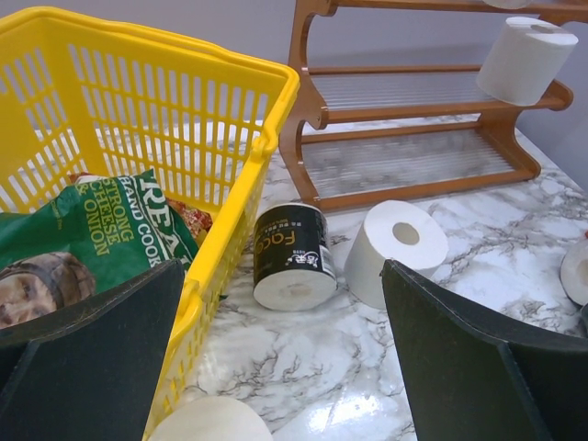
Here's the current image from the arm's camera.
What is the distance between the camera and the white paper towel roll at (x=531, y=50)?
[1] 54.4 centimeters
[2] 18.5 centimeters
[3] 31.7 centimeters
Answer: 1
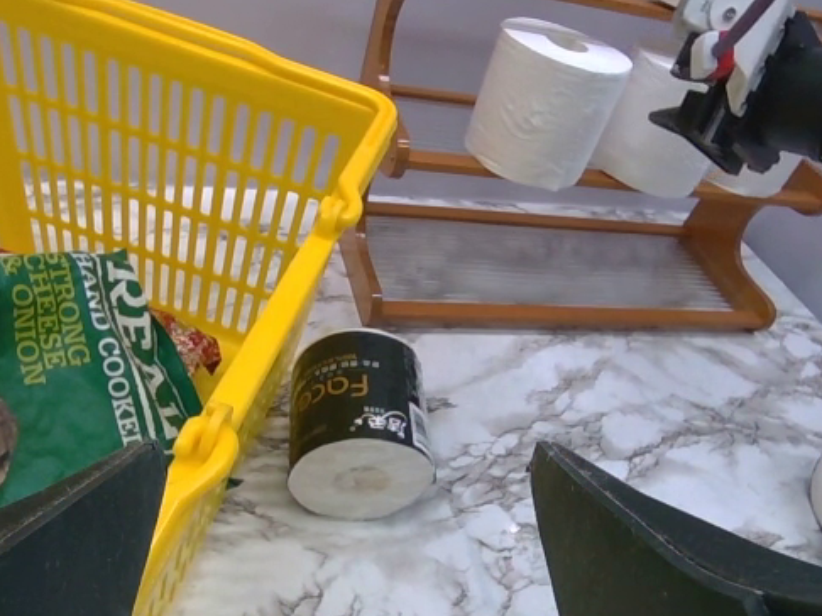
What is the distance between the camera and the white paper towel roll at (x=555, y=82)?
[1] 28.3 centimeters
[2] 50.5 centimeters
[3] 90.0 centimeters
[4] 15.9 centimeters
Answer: 2
